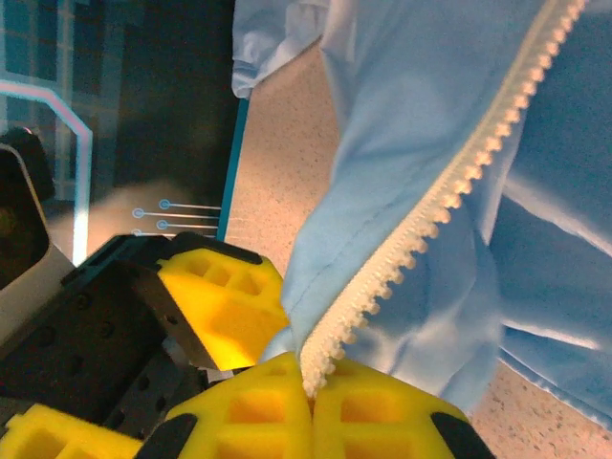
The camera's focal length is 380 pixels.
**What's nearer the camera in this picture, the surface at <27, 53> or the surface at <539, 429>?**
the surface at <539, 429>

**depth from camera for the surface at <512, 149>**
approx. 19.3 cm

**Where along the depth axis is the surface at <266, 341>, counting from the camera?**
approx. 13.5 cm

